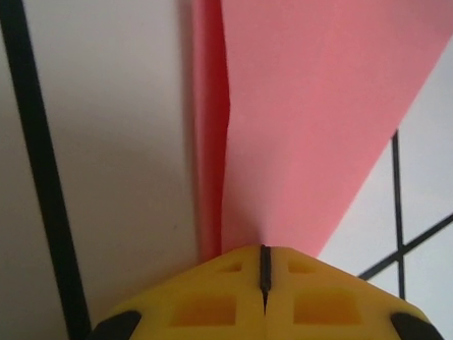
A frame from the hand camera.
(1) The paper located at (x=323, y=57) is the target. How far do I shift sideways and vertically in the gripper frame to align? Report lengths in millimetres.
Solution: You'd move 15mm to the right and 40mm up.
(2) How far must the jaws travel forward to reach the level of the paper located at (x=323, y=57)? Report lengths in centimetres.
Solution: Estimated 3.4cm.
